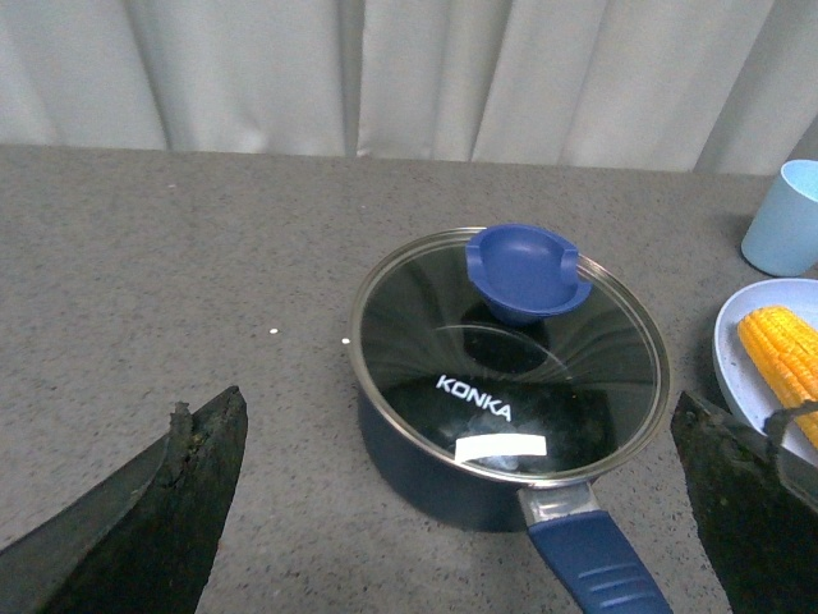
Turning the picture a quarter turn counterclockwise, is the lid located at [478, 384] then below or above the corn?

Below.

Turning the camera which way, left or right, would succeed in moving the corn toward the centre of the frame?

Right.

